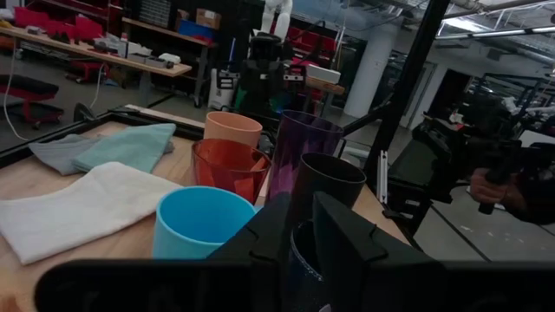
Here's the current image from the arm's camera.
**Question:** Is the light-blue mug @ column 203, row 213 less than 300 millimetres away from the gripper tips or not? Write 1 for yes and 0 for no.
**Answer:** 1

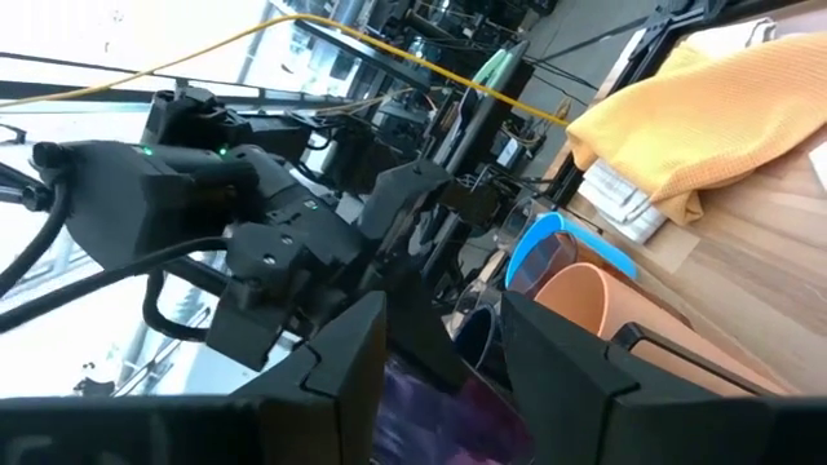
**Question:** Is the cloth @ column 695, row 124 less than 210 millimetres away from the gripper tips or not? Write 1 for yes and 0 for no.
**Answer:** 0

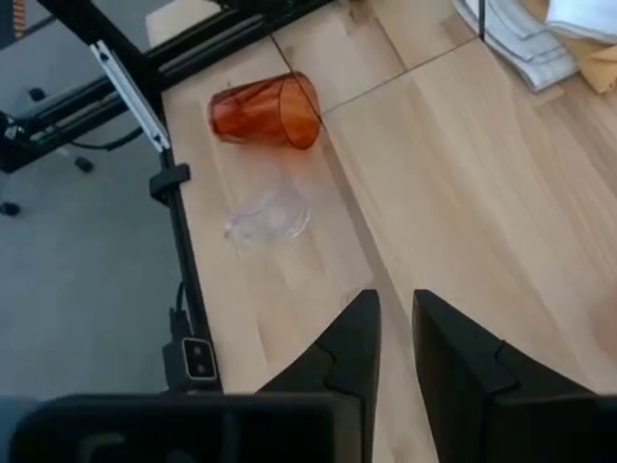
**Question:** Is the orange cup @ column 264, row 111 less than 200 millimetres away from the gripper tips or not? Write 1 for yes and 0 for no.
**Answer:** 0

